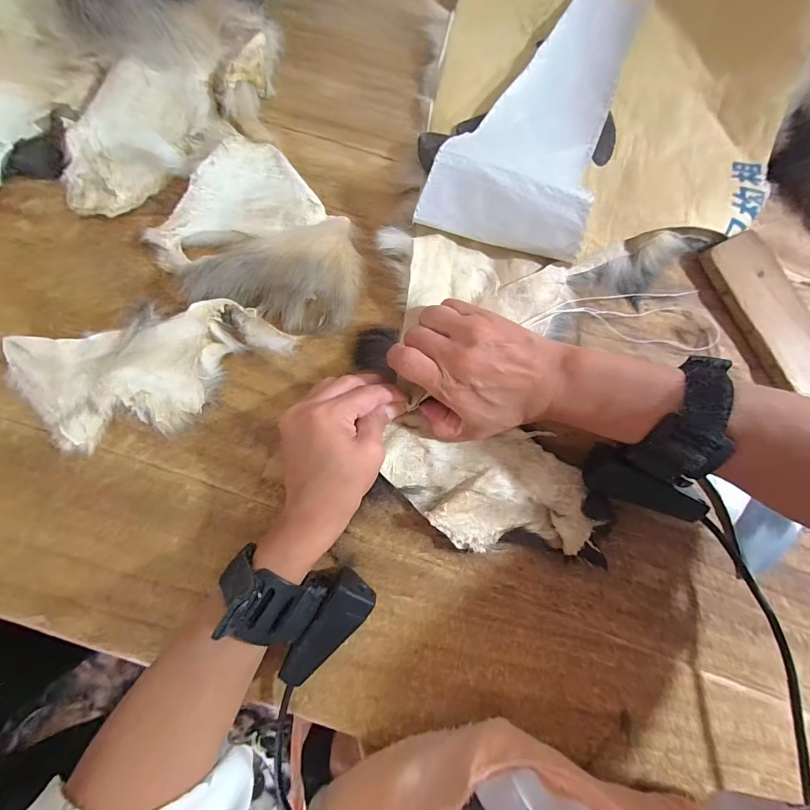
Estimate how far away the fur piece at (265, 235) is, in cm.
27.9
